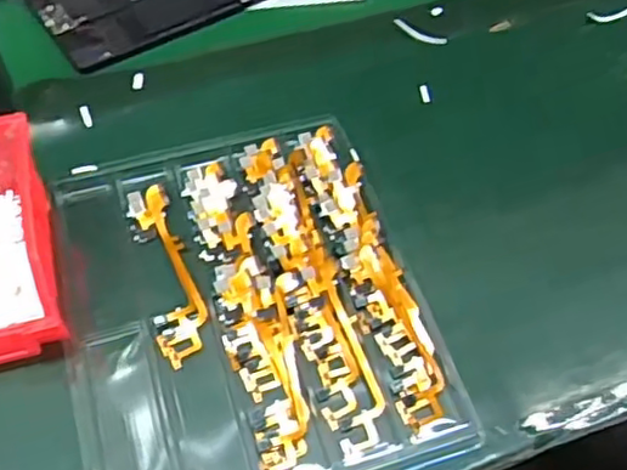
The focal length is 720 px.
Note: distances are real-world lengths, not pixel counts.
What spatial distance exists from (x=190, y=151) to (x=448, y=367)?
0.793 feet

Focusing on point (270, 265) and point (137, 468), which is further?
point (270, 265)

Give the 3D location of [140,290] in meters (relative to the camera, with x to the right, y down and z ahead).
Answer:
(-0.112, 0.036, 0.466)

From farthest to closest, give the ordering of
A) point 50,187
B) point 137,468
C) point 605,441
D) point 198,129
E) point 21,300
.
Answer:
1. point 605,441
2. point 198,129
3. point 50,187
4. point 21,300
5. point 137,468

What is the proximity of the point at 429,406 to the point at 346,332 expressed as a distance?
0.067 m

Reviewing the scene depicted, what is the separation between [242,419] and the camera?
41.5cm

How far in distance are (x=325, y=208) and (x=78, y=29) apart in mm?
293

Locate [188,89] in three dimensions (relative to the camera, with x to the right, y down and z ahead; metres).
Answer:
(-0.100, -0.117, 0.586)

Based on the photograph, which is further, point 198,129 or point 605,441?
point 605,441

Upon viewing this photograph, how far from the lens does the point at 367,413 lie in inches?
16.35

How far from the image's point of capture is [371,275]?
469mm

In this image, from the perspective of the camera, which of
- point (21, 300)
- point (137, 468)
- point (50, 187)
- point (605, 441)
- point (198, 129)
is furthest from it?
point (605, 441)

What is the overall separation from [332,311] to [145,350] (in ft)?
0.386

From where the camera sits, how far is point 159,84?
1.919ft

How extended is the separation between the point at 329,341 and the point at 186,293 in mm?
98

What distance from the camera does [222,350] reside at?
440mm

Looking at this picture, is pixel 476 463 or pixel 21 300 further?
pixel 21 300

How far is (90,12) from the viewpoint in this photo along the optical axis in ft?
2.151

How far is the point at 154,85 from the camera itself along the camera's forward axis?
0.583 metres

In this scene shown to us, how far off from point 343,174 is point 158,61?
195mm

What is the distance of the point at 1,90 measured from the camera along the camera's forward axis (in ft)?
1.679

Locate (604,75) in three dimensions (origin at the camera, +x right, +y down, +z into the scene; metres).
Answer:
(0.241, -0.132, 0.593)

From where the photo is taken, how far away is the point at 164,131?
571 mm
